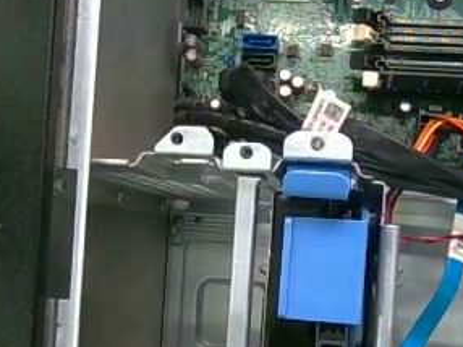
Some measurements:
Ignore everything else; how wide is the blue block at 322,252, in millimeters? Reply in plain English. The true width of the blue block at 322,252 is 21 millimeters.
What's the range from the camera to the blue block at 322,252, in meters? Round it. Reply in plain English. Seen from the camera, the blue block at 322,252 lies at a depth of 0.16 meters.
